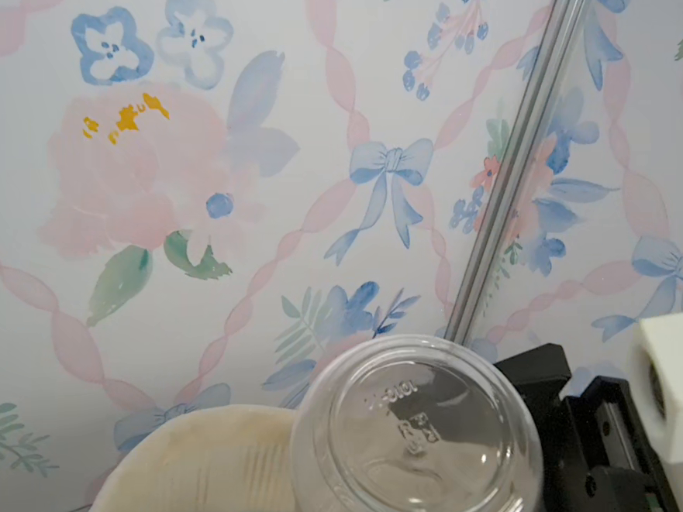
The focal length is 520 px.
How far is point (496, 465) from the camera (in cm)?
15.6
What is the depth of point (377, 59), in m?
0.595
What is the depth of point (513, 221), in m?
0.848
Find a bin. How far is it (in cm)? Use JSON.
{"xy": [191, 466], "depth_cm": 31.3}
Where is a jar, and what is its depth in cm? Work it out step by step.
Pixel: (414, 458)
Edge pixels: (298, 505), (540, 449)
Apparent span = √((540 − 298)² + (505 − 449)²) = 248 px
Physical span ≈ 7.6 cm
Depth = focal length × physical span / apparent span = 520 × 7.6 / 248 = 15.9 cm
